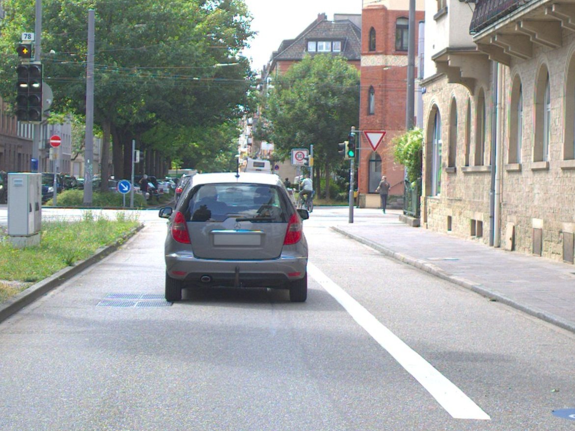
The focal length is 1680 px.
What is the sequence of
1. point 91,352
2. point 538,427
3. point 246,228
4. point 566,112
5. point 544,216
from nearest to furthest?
point 538,427 → point 91,352 → point 246,228 → point 566,112 → point 544,216

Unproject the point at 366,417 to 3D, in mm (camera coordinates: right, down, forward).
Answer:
(494, 1258, 10568)

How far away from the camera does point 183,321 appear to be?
17394mm

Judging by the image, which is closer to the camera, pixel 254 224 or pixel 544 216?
pixel 254 224

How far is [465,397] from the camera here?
38.3 feet

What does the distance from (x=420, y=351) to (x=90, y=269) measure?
12157mm

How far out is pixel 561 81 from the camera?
110 ft

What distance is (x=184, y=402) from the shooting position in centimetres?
1100

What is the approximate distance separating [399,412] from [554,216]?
22.5 m

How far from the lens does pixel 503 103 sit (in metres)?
39.6

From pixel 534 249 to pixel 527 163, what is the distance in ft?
7.62

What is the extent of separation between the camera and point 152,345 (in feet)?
48.7

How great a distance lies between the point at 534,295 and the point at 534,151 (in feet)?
47.1

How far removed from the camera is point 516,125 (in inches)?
1473

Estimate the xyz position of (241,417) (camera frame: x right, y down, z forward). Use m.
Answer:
(-0.29, 1.24, 10.38)

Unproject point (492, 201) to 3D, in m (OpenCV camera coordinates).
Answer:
(4.98, -0.34, 40.95)

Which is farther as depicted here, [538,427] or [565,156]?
[565,156]

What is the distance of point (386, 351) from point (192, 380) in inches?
119

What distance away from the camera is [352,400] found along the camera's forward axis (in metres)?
11.2

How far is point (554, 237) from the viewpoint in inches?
1287

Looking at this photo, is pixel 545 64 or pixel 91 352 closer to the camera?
pixel 91 352

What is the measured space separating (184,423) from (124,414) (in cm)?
56

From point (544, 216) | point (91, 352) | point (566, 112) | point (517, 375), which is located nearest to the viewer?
point (517, 375)
